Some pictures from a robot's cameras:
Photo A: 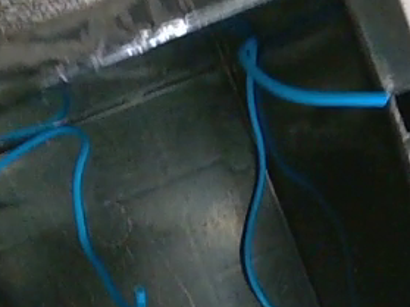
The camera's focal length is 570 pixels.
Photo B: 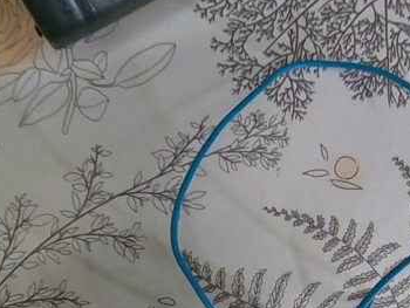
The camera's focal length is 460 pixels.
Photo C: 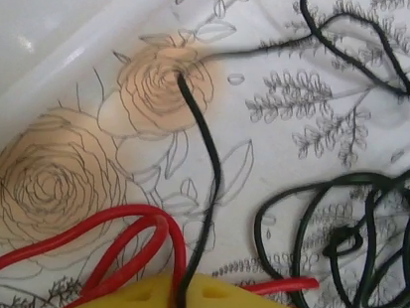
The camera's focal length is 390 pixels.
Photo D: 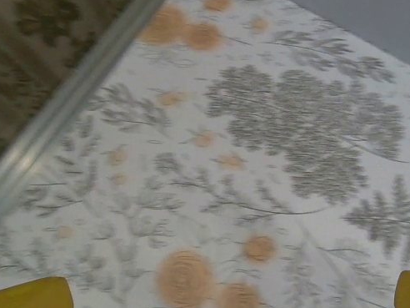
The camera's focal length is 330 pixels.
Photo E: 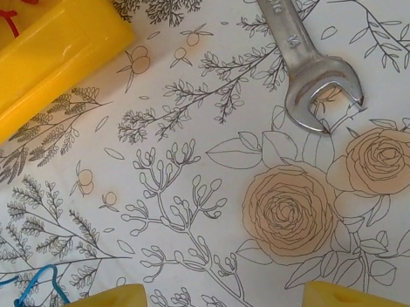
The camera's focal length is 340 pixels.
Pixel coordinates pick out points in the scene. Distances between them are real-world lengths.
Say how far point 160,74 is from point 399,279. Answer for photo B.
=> 9.8 centimetres
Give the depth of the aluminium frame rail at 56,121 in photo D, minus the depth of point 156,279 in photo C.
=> 20.0 centimetres
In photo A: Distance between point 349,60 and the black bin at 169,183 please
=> 7.6 centimetres
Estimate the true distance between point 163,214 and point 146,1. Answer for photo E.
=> 11.1 centimetres
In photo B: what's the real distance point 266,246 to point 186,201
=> 2.8 centimetres
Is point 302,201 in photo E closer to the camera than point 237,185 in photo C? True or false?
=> false
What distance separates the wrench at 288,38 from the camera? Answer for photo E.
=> 14.5 centimetres
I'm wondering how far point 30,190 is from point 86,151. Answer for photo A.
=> 1.9 centimetres
